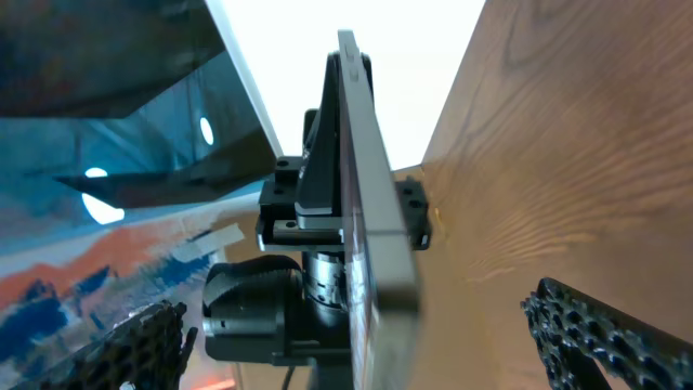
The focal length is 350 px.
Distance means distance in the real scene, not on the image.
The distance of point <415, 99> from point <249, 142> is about 0.338 m.
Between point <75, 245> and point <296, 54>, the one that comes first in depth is point <296, 54>.
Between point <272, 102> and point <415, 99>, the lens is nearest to point <272, 102>.
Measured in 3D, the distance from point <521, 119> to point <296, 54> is 0.332 m.
